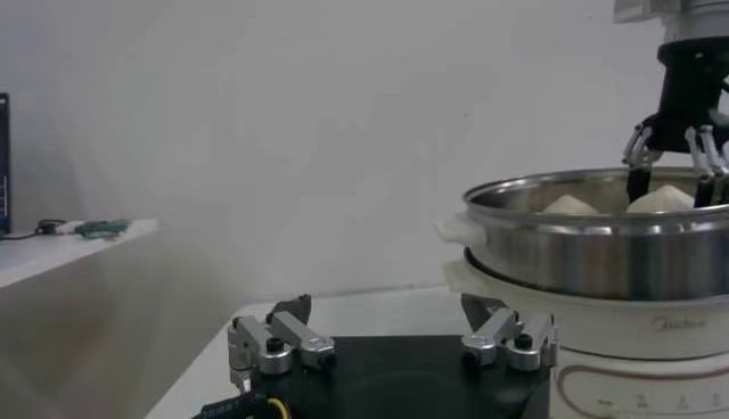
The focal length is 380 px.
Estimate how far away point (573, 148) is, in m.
0.696
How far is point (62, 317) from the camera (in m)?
0.814
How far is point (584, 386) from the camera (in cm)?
33.4
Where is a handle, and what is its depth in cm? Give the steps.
Location: (459, 230)
Opposite edges: (436, 229), (484, 229)
Apparent span = 484 - 436 = 48 px
True span ≈ 5.3 cm
Depth = focal length * true span / apparent span = 380 * 5.3 / 48 = 42.0 cm
